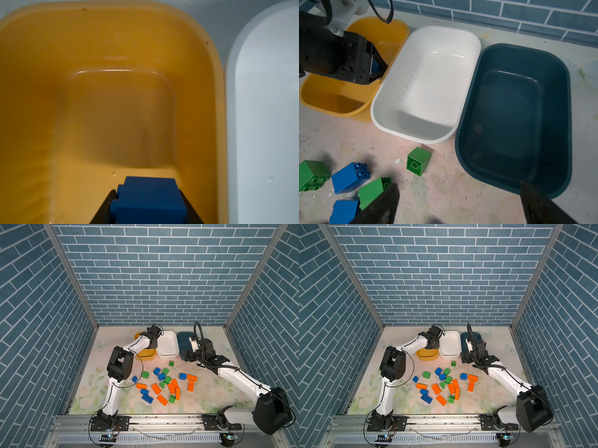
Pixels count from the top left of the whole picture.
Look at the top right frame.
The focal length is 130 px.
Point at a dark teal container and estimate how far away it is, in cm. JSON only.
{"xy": [510, 113], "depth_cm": 27.4}
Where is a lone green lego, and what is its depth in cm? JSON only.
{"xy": [418, 160], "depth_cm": 22.5}
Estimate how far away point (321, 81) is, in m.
0.282
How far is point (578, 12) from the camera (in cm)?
31.4
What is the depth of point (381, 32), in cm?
34.6
